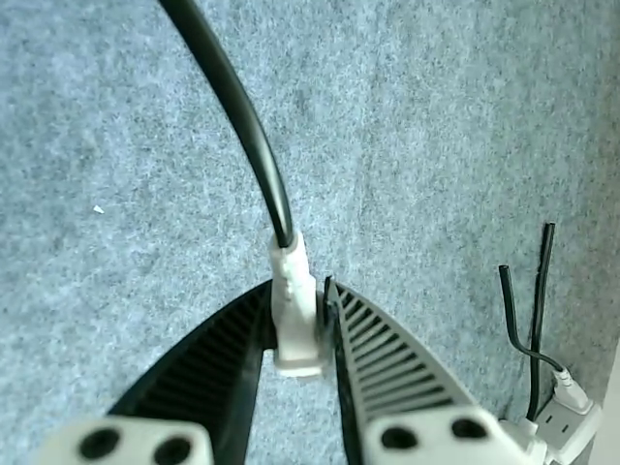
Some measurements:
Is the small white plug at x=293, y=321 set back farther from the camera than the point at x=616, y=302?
no
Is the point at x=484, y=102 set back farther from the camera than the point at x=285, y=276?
yes
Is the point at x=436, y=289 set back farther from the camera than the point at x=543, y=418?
no
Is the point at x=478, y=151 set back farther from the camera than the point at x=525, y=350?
no
